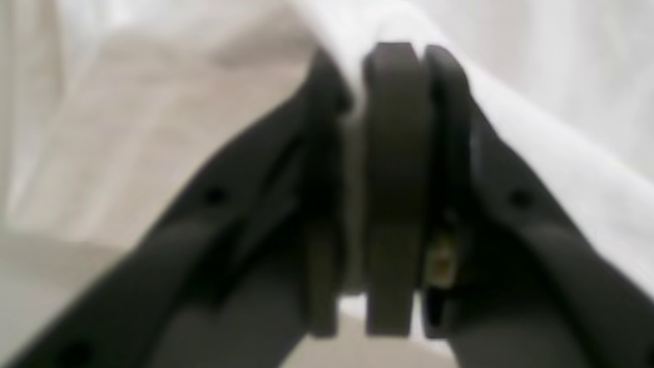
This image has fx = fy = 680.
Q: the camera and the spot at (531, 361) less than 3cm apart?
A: no
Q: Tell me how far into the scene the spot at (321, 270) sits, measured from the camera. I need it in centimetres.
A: about 10cm
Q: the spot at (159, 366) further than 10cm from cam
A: no
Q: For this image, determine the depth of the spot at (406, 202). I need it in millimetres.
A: about 95mm
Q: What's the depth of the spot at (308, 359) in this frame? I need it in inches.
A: about 7in
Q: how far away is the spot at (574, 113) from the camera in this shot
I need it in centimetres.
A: about 20cm
